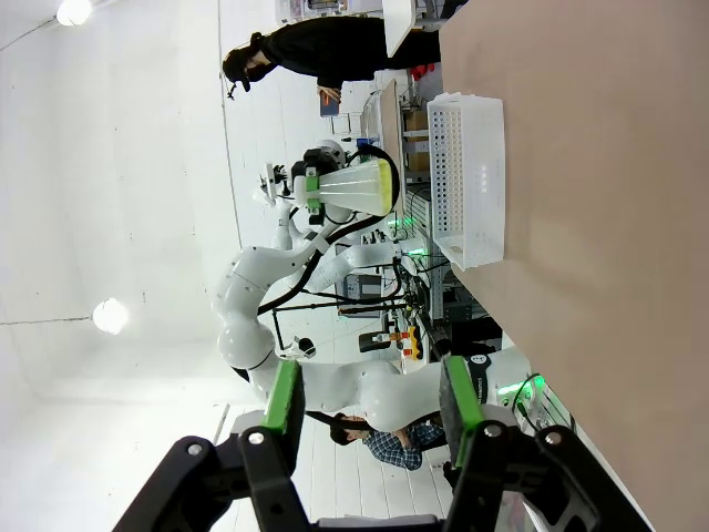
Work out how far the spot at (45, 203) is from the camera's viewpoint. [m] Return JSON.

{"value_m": 3.63}

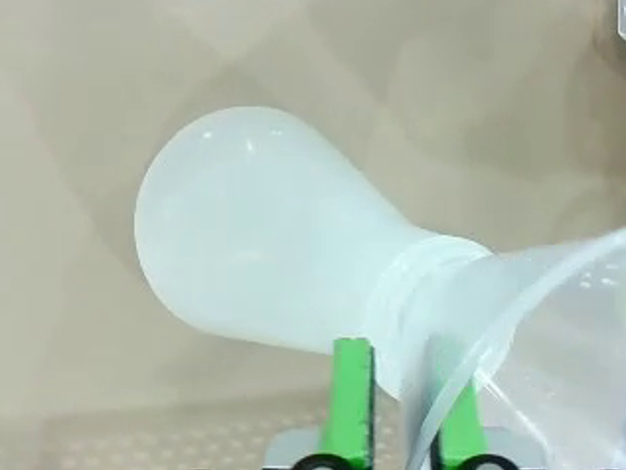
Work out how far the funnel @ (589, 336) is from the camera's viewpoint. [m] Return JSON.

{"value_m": 0.17}

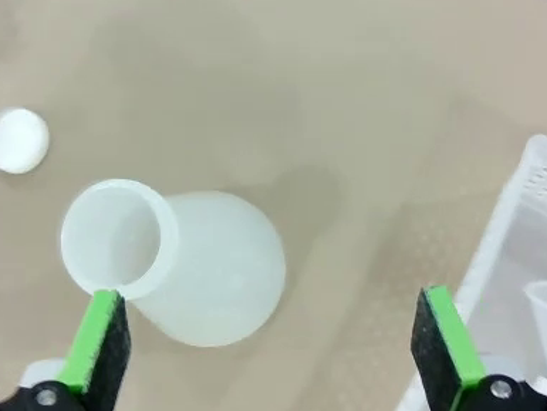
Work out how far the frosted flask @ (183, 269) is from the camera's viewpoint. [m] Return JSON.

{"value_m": 0.20}

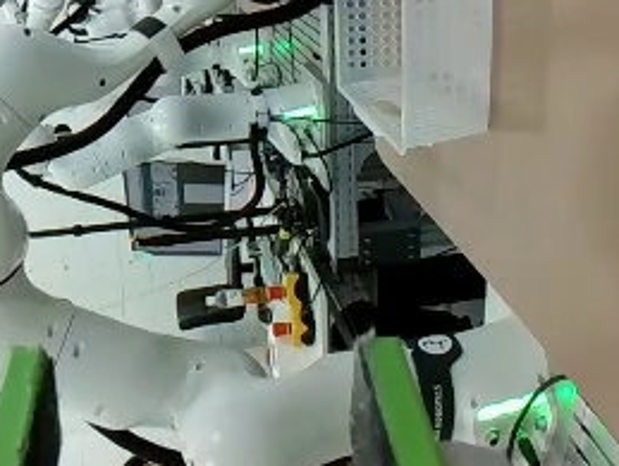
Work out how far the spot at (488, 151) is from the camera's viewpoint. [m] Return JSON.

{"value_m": 0.68}

